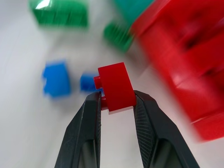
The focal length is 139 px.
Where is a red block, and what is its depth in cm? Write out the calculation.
Location: (116, 88)
Edge pixels: (108, 65), (120, 111)
Apparent size = sqrt((120 - 108)**2 + (111 - 65)**2) = 48 px
Actual size ~ 3.2 cm
Depth = focal length * actual size / apparent size = 139 * 3.2 / 48 = 9.3 cm
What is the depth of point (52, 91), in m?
0.131
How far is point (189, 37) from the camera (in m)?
0.134
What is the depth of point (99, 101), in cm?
8.0
